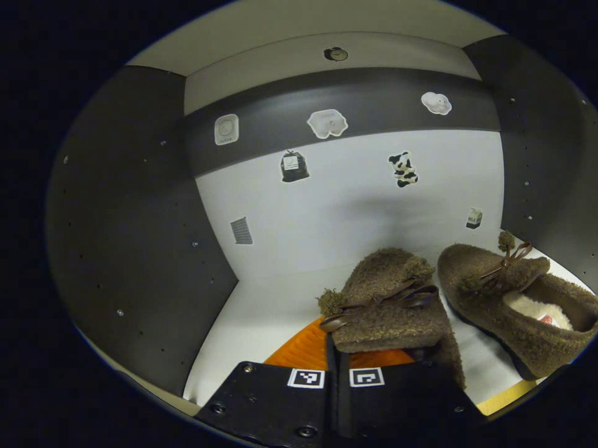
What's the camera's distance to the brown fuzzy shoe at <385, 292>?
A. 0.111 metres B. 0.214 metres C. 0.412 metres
A
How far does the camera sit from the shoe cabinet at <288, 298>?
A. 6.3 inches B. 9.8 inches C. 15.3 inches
B
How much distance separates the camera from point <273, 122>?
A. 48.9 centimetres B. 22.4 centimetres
B
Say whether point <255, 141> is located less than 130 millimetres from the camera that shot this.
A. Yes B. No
B
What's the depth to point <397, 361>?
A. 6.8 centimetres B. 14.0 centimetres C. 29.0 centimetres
A
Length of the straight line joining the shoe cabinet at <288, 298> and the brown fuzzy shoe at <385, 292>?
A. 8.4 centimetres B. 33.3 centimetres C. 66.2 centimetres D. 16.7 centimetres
D
